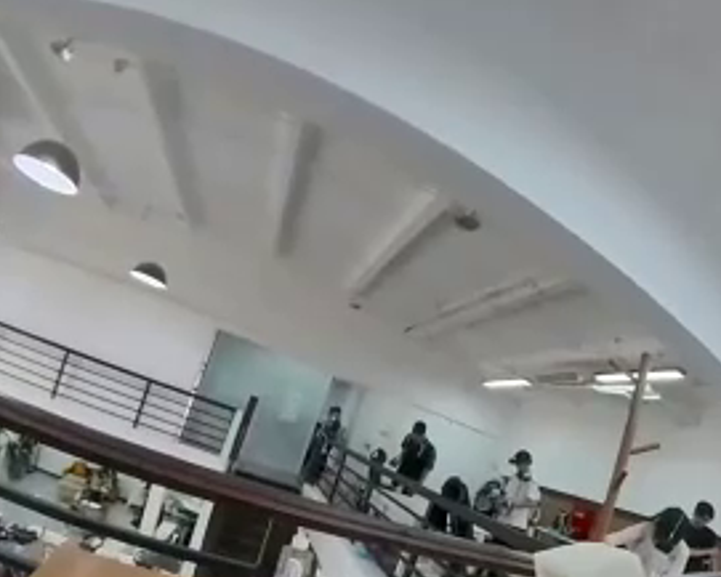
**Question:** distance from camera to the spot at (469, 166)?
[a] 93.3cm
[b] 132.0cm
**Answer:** b

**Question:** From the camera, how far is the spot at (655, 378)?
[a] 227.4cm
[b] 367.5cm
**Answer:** b

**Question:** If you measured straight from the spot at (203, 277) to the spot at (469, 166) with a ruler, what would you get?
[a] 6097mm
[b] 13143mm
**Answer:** a

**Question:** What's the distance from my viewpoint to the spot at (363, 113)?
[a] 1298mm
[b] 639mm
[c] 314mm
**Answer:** a

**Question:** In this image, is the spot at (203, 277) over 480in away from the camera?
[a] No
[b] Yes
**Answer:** a

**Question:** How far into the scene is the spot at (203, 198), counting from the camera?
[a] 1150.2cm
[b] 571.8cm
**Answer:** b

